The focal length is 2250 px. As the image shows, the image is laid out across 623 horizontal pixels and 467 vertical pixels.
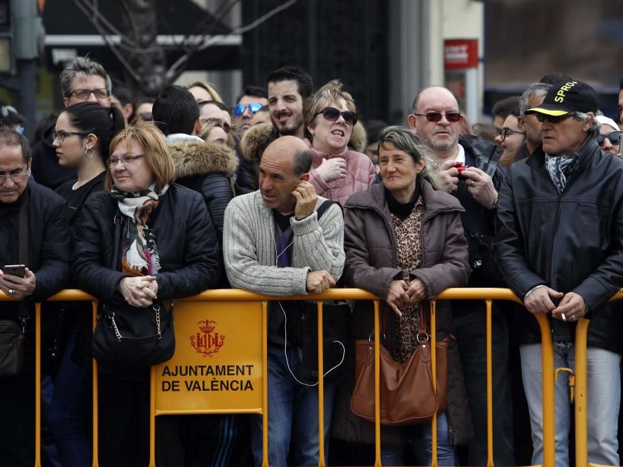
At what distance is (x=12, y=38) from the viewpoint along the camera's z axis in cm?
1864

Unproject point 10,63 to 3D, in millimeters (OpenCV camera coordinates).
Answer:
(-2499, -1412, 18670)

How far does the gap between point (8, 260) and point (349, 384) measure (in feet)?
6.23

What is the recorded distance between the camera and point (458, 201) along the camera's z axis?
12032mm

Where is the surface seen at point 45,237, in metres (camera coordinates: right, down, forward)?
(-1.37, 0.02, 11.62)

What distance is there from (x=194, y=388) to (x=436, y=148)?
7.82 ft

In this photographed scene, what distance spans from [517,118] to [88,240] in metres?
3.88

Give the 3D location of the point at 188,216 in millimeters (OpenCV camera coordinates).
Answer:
(-633, -86, 11546)

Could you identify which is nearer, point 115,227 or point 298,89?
point 115,227

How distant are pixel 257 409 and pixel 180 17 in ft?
49.3

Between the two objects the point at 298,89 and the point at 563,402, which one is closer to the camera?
the point at 563,402

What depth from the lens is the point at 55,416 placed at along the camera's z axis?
1172cm

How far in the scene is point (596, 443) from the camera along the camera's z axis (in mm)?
11611

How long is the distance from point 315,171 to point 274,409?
1546mm

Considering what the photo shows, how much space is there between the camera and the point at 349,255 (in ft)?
38.6

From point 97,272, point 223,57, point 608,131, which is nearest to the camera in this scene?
point 97,272

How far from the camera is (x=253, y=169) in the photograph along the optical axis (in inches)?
525

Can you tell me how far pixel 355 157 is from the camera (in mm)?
13086

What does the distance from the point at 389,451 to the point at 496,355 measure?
0.89m

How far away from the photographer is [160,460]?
38.0 ft

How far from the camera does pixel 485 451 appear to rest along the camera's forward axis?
12462 millimetres

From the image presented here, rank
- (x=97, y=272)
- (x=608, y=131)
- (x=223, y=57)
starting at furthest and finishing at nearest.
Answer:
(x=223, y=57) > (x=608, y=131) > (x=97, y=272)

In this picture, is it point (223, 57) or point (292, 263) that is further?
point (223, 57)
